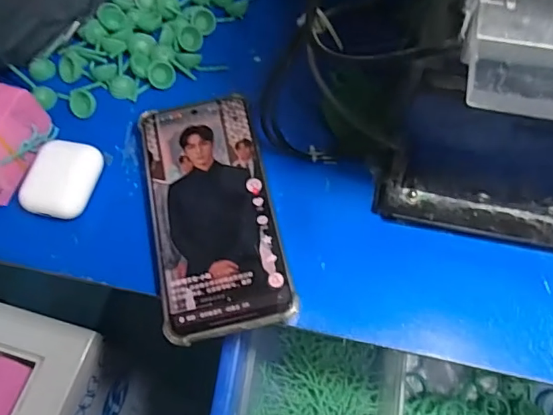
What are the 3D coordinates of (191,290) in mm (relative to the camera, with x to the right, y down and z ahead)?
(-50, 48, 300)

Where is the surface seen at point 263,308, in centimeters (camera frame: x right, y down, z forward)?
(-0.7, 5.7, 29.2)

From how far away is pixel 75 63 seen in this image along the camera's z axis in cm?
38.7

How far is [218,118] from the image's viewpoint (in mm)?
352

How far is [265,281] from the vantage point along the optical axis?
29.9 cm

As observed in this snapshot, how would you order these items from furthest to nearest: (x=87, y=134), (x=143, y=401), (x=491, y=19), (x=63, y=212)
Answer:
(x=143, y=401) > (x=87, y=134) > (x=63, y=212) > (x=491, y=19)

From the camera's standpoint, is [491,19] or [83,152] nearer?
[491,19]

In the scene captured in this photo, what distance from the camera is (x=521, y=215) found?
31.2 centimetres

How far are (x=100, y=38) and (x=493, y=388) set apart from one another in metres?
0.408

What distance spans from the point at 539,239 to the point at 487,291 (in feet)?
0.142

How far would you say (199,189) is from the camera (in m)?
0.329

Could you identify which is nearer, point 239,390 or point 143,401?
point 239,390

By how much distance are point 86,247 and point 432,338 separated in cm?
21.7

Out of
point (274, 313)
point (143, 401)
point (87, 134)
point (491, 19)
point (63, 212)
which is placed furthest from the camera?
point (143, 401)

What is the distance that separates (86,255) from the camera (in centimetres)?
32.3

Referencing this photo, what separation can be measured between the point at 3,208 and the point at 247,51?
0.208 metres

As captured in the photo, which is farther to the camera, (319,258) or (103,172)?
(103,172)

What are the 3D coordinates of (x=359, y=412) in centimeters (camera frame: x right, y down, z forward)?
(6.3, 15.5, 38.7)

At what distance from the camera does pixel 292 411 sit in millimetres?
396

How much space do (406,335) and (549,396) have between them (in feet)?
0.621

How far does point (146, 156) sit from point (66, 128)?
0.231 ft

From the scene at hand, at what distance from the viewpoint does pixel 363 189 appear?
0.340 m

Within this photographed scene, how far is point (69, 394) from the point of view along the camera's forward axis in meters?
0.431
